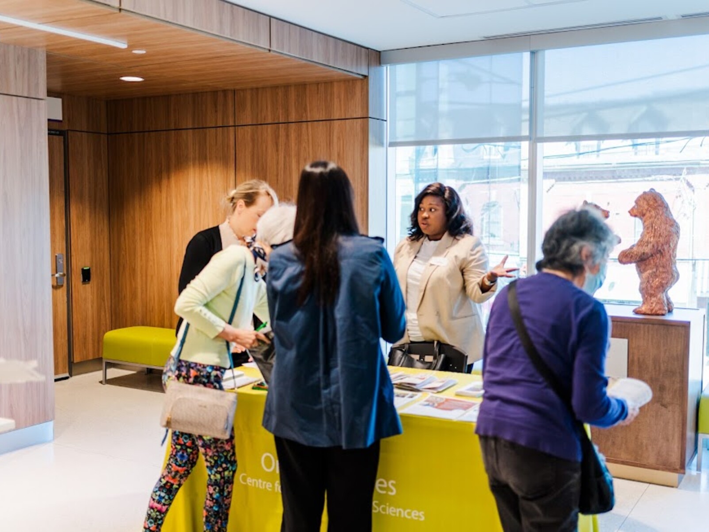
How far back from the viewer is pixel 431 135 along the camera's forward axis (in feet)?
21.4

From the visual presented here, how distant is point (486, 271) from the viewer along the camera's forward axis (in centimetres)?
388

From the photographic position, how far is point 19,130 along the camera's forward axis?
17.0 ft

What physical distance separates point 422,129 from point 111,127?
3.49 m

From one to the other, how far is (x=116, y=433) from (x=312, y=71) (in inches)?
126

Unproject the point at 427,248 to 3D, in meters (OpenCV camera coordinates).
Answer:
(0.39, -0.09, 4.02)

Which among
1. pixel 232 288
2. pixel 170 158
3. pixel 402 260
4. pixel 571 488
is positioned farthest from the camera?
pixel 170 158

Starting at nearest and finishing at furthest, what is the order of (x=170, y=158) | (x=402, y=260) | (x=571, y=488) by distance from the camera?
1. (x=571, y=488)
2. (x=402, y=260)
3. (x=170, y=158)

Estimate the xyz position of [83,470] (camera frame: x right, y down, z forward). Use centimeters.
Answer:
(-174, 131, 486)

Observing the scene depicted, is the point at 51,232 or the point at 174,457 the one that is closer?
the point at 174,457

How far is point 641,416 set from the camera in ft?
15.0

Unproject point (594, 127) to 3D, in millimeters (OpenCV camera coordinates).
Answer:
(1851, -1066, 5788)

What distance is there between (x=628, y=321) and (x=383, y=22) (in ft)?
8.86

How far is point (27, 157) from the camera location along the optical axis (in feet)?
17.2

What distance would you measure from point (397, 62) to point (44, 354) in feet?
12.0

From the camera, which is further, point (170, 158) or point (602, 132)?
point (170, 158)

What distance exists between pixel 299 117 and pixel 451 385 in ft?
13.1

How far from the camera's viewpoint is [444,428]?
2.89 m

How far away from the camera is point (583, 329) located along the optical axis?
84.4 inches

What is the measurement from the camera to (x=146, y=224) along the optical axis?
7.83 metres

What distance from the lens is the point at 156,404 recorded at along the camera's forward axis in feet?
21.5

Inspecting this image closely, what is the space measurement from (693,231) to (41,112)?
4.79 m

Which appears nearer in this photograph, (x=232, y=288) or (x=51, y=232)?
(x=232, y=288)
